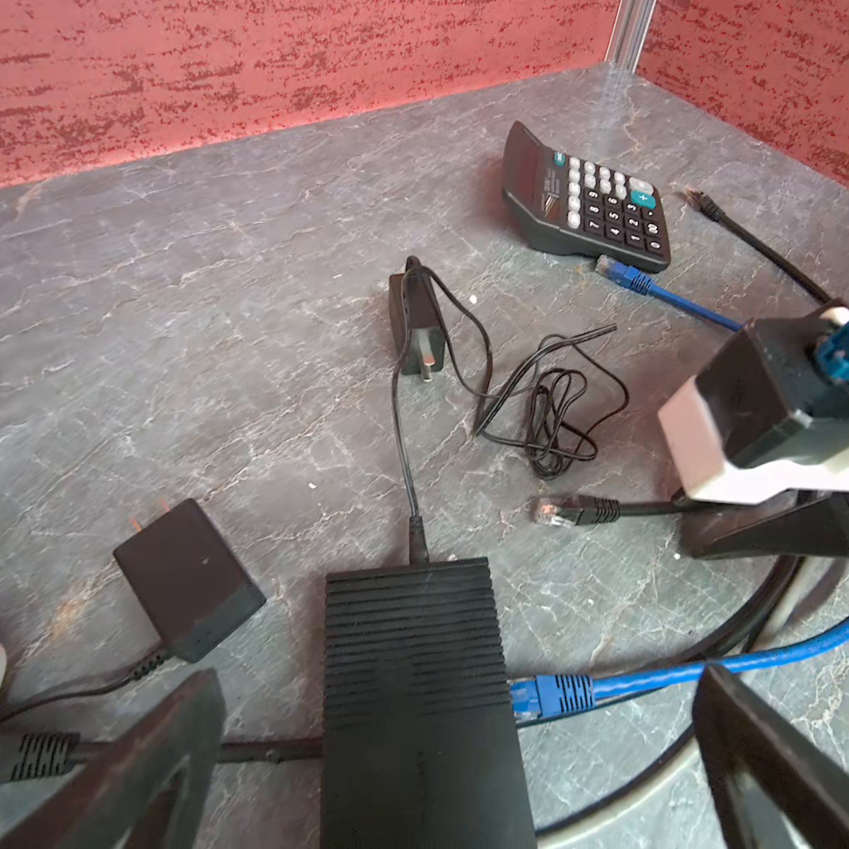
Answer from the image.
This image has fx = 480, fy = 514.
I need the distance between the fingertips and the switch located at 414,662. [cm]
=> 8.7 cm, roughly.
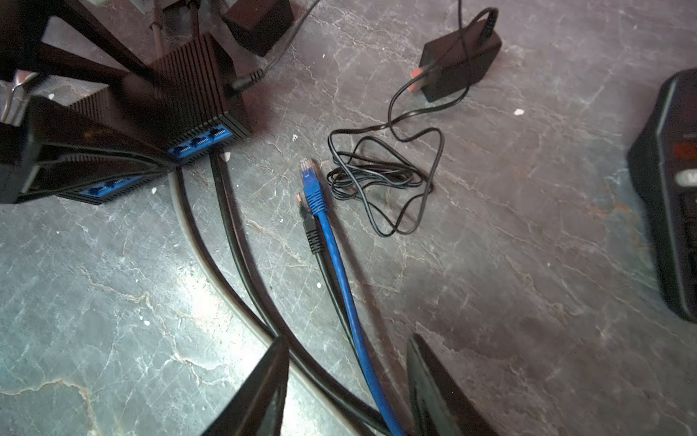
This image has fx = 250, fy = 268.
I need the distance between the fingertips and the power adapter located at 462,66. [cm]
=> 19.1 cm, roughly.
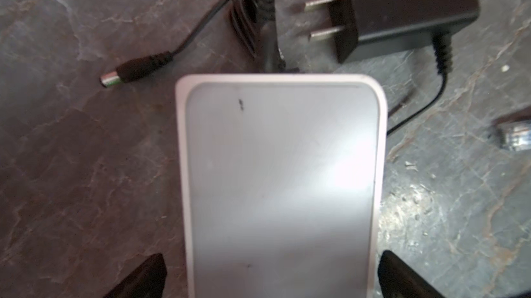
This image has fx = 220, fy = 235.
I need the distance between the fingertips and the adapter. [cm]
=> 11.5 cm, roughly.
